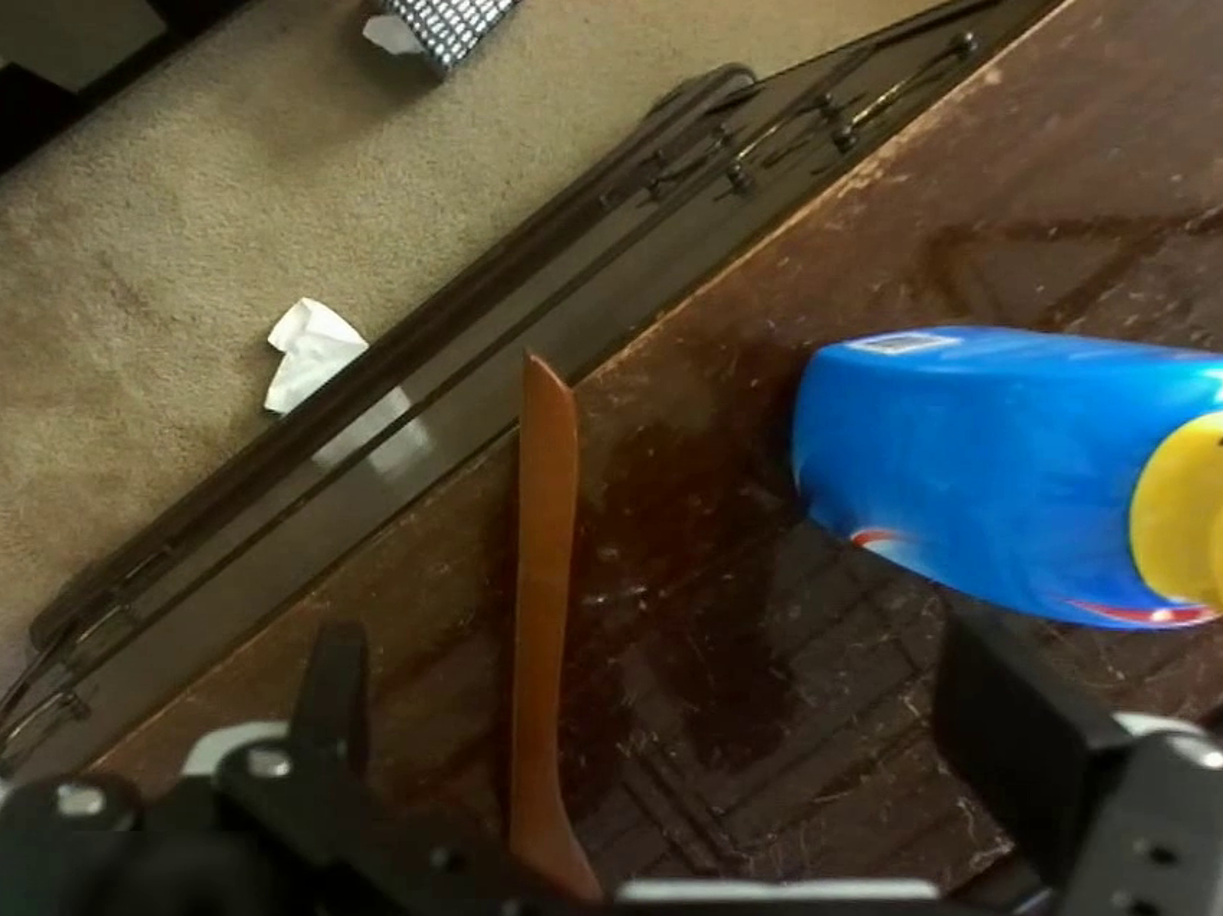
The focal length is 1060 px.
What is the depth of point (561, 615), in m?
0.405
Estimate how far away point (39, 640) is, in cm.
116.2
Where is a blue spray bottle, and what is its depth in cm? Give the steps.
Pixel: (986, 468)
Edges: (1071, 624), (1106, 341)
Size in pixels = √((1106 - 1071)² + (624 - 341)²) = 285 px
Actual size ≈ 8.1 cm
Distance from the camera = focal length · actual size / size in pixels = 1060 · 8.1 / 285 = 30.1 cm
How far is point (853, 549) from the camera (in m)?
0.421
